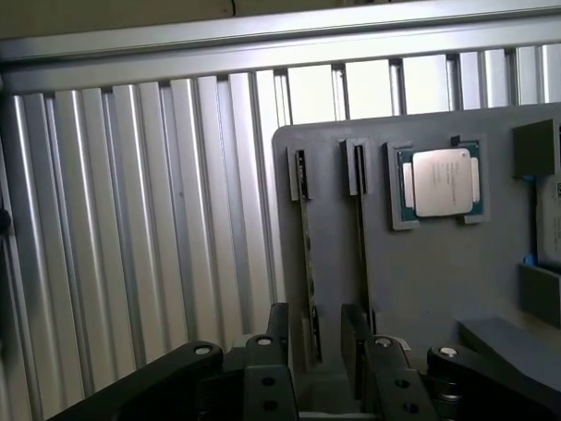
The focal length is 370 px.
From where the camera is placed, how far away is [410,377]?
0.084m

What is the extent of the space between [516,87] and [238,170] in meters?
0.202

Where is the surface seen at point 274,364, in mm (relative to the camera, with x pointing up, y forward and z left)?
(-40, 94, 2)

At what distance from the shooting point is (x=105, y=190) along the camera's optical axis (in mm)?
255

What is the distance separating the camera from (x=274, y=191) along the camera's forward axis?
25.2cm

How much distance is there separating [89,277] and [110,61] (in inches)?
5.95

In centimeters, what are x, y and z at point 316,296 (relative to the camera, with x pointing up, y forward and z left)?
(-5.9, 25.0, -2.5)

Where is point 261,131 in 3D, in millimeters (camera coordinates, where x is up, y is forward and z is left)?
(54, 251, 13)

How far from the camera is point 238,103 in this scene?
0.251 metres

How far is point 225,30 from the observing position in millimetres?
245

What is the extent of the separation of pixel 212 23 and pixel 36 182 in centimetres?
16.5

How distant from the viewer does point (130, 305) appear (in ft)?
0.850

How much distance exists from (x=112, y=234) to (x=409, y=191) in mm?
205

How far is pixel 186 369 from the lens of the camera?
0.300 feet

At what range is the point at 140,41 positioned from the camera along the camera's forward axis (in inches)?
9.68

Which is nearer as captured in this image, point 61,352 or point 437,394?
point 437,394

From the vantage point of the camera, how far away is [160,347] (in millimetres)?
258

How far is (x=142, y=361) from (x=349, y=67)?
0.253m

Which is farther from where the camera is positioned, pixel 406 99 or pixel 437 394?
pixel 406 99

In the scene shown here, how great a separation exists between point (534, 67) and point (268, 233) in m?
0.218

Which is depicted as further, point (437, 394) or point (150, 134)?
point (150, 134)
